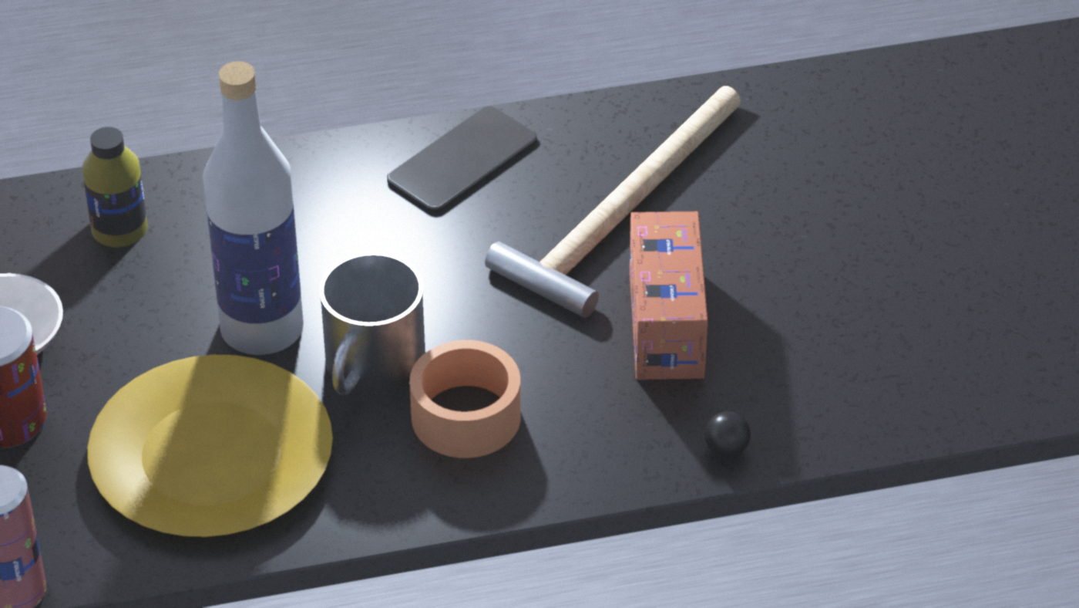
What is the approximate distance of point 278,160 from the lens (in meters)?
2.513

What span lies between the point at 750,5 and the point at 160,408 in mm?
1904

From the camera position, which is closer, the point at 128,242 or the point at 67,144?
the point at 128,242

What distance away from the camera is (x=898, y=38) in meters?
4.239

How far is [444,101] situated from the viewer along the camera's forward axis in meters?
4.144

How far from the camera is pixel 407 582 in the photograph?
3.529 meters

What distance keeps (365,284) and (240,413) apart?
16.3cm

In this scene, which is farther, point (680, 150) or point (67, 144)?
point (67, 144)

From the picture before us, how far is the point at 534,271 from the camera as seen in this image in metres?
2.674

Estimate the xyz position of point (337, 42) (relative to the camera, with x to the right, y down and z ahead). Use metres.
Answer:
(-0.292, -0.379, 4.236)

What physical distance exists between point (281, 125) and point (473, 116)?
4.255 ft

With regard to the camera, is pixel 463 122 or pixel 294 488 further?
pixel 463 122

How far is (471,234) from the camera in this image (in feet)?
9.005

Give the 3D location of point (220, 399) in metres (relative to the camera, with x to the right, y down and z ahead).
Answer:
(-0.282, 0.084, 2.591)

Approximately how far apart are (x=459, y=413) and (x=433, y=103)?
65.59 inches

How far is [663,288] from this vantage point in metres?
2.588

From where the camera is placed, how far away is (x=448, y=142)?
111.15 inches

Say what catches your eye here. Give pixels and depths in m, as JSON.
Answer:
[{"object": "plate", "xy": [210, 445], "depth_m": 2.554}, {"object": "bottle", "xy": [251, 225], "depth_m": 2.522}]
